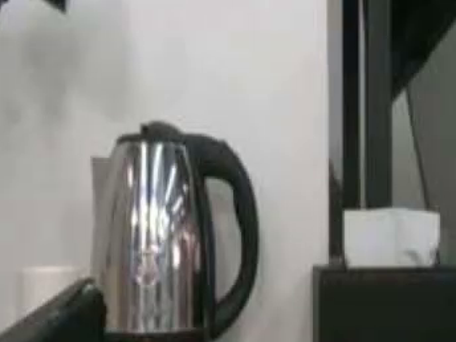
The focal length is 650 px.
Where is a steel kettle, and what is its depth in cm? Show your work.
Pixel: (155, 232)
Edge pixels: (93, 250), (257, 250)
Span in pixels = 257 − 93 = 164 px
Real span ≈ 20.1 cm
Depth = focal length × real span / span in pixels = 650 × 20.1 / 164 = 79.7 cm
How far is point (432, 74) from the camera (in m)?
1.92
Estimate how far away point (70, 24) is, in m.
0.90
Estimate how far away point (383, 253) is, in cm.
84.3
